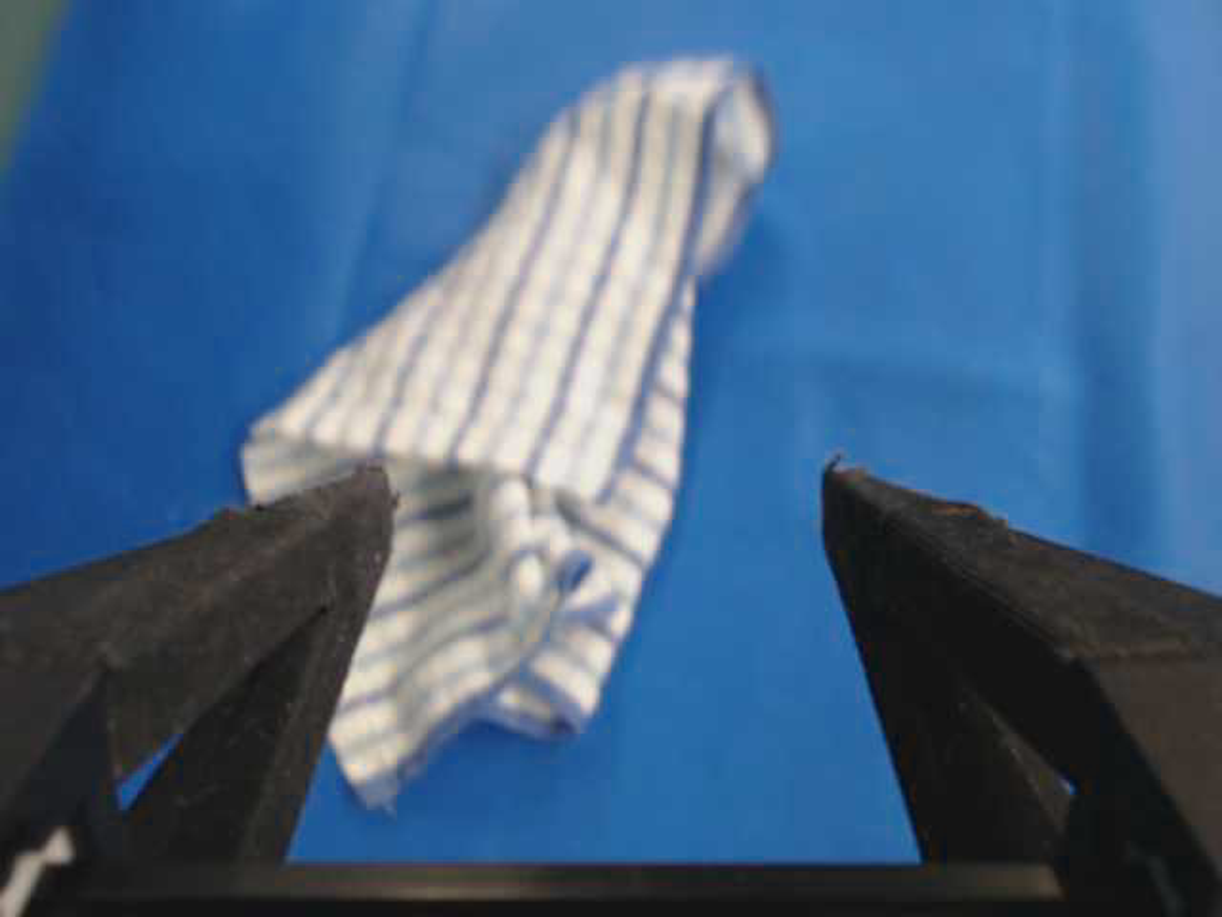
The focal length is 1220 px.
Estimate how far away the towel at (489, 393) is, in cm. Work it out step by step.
Actual span ≈ 28.4 cm
Opposite edges: (348, 776), (605, 81)
Span in pixels = √((605 − 348)² + (776 − 81)²) = 741 px
Depth = focal length × actual span / span in pixels = 1220 × 28.4 / 741 = 46.8 cm
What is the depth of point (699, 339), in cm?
45.5
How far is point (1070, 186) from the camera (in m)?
0.475
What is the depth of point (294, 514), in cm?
13.7
